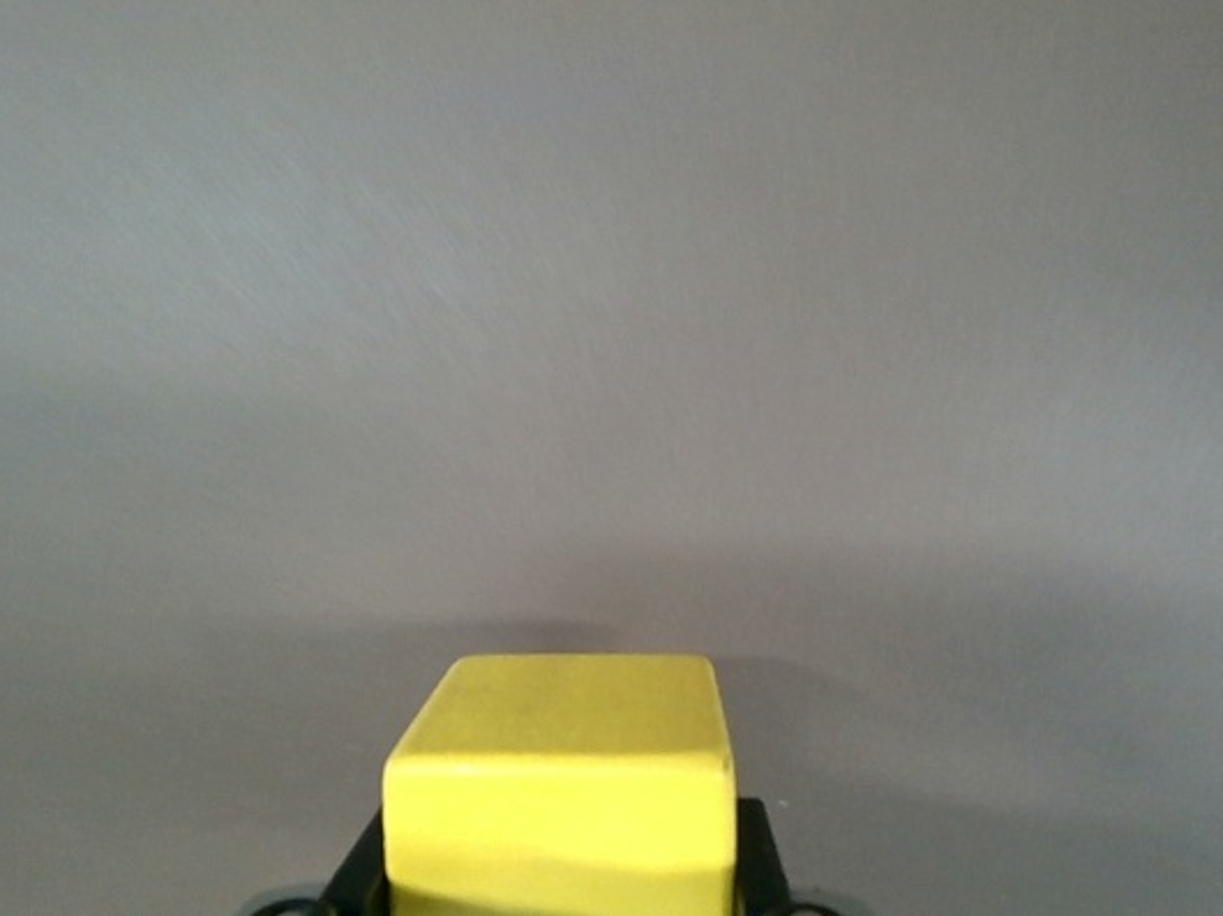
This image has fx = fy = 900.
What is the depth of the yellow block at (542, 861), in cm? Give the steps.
Real span ≈ 5.0 cm
Endpoints: (384, 861), (734, 861)
Span in the image = 734 − 384 = 350 px
Distance = focal length × real span ÷ span in the image = 900 × 5.0 ÷ 350 = 12.9 cm
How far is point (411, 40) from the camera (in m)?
0.190
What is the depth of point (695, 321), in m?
0.195
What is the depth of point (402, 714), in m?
0.207
